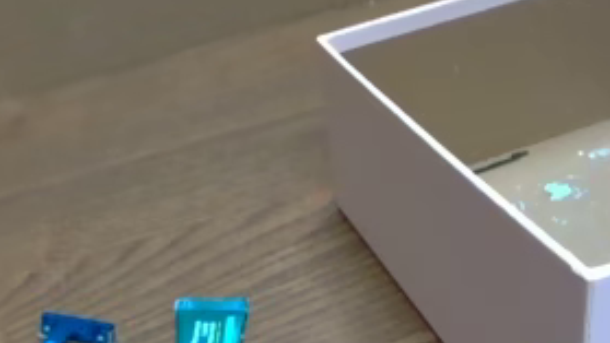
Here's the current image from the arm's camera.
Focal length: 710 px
From the lens, the spot at pixel x=97, y=14 is about fifty-seven centimetres away.
From the lens, the spot at pixel x=528, y=169 is about forty-one centimetres away.
From the lens, the spot at pixel x=221, y=293 is about thirty-six centimetres away.
From the lens, the spot at pixel x=200, y=36 is about sixty-one centimetres away.
